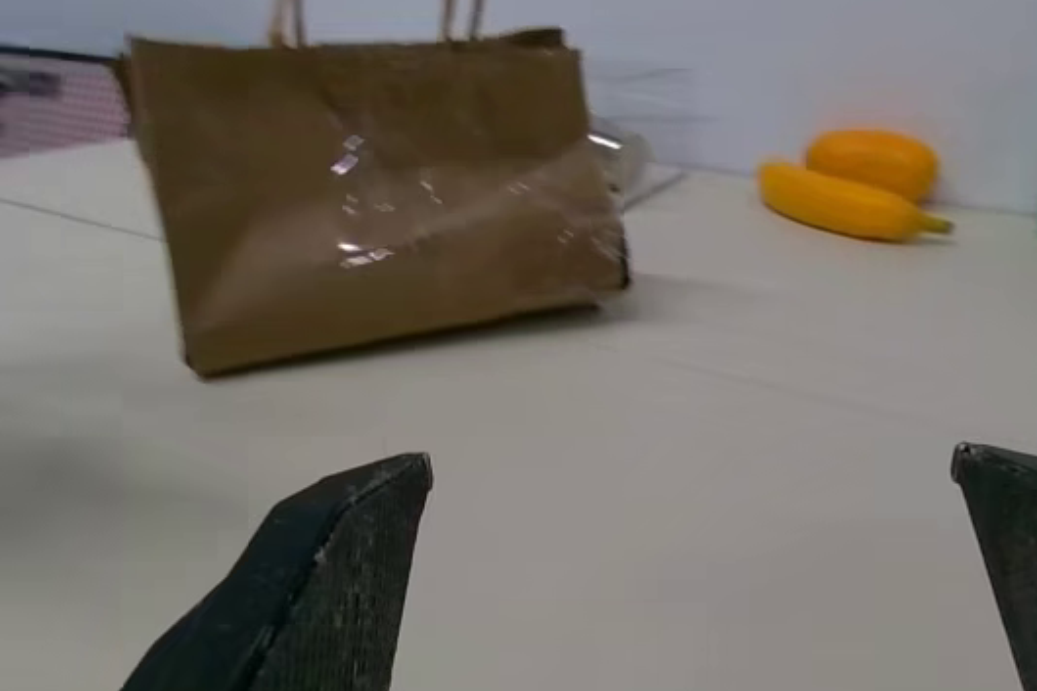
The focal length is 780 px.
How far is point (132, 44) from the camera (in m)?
0.314
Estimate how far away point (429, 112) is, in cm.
36.4
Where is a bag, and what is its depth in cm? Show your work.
Pixel: (372, 188)
Endpoints: (150, 173), (581, 94)
Apparent size = sqrt((581 - 150)^2 + (173 - 94)^2) = 438 px
Actual size ≈ 20.1 cm
Distance = focal length * actual size / apparent size = 780 * 20.1 / 438 = 35.8 cm
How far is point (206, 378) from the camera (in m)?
0.345
